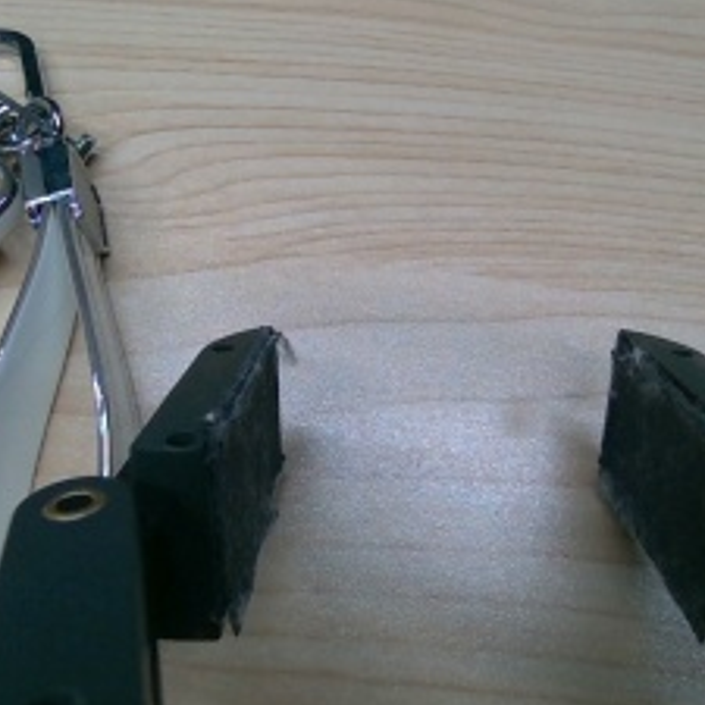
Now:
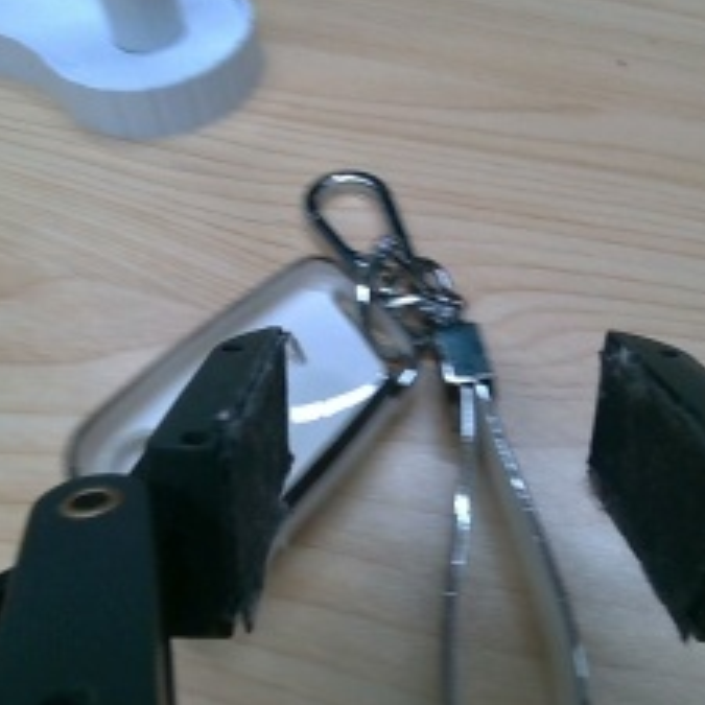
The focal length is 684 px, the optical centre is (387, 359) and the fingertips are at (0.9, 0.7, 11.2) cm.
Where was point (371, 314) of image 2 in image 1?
out of view
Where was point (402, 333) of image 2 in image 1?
[3, 171]
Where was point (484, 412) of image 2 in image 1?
[75, 237]
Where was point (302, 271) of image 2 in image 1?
out of view
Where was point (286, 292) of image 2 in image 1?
out of view
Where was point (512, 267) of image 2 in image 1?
[162, 110]
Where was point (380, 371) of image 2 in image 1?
out of view
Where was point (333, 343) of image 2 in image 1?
out of view
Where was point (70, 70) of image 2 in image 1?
out of view
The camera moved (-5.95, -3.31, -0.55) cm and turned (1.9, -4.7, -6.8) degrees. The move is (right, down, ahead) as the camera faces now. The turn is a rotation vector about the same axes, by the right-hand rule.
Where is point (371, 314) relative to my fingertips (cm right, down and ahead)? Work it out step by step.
Same point in image 1: out of view, so can't triangulate
Estimated depth ~ 14.0 cm
Right of the camera = (x - centre x) * depth / focal length = (371 - 387) * 14.0 / 684 = -0.3 cm
Down from the camera = (y - centre y) * depth / focal length = (314 - 359) * 14.0 / 684 = -0.9 cm
From the fingertips = (right, down, depth) - fingertips = (-0.3, -0.9, 14.0) - (0.9, 0.7, 11.2) = (-1.2, -1.6, 2.8) cm
Between the fingers? no
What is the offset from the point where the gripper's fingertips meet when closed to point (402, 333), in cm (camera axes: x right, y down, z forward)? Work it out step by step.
Same point in image 1: (3, 171)
Lens distortion: small
With the camera's turn undone = (3, 171) rotated by (-1.9, 4.7, 6.8) degrees = (99, 163)
Parallax in x = 99 - 402 = -303 px
Pixels from centre = 99 - 387 = -288 px
Depth = (focal length * move right - pixels from centre * move ahead) / parallax = (684 * (-5.95) - (-288) * (-0.55)) / (-303) = (-4069.8 - 158.4) / (-303) = -4228.2 / (-303) = 14.0 cm
Right of the camera = (x - centre x) * depth / focal length = (402 - 387) * 14.0 / 684 = 0.3 cm
Down from the camera = (y - centre y) * depth / focal length = (333 - 359) * 14.0 / 684 = -0.5 cm
From the fingertips = (right, down, depth) - fingertips = (0.3, -0.5, 14.0) - (0.9, 0.7, 11.2) = (-0.6, -1.2, 2.8) cm
Between the fingers? no
